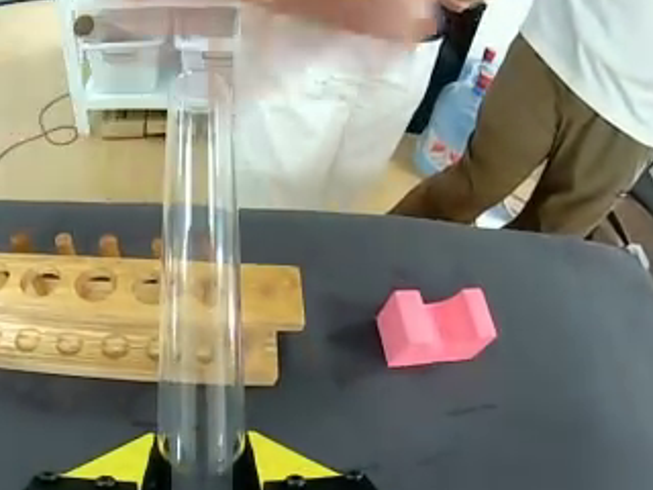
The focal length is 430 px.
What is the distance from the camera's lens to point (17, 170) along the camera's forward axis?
1253 millimetres

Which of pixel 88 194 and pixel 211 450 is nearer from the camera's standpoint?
pixel 211 450

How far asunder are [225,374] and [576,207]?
2.884ft

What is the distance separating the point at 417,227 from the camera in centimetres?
40.5

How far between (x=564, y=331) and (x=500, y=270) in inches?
3.62

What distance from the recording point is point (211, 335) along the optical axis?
0.100m

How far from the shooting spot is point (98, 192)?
128.3 centimetres

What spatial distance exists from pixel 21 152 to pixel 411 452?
166.0 cm

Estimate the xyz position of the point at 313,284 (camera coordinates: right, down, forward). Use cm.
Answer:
(-1.0, 3.0, 33.0)

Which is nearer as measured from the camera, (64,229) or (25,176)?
(64,229)

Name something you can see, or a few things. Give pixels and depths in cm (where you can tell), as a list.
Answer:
- wooden rack (101,319): 18.2 cm
- pink block (435,327): 31.7 cm
- long clear test tube (203,360)

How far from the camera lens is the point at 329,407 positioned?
272 mm

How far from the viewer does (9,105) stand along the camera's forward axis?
1.462 meters

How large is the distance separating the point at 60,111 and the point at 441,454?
1.834m

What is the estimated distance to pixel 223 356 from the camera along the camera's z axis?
0.099m

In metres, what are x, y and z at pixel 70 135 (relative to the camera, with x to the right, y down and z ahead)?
(-0.955, -0.448, 1.415)

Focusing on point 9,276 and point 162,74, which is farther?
point 162,74

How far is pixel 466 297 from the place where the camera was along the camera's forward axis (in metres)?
0.314
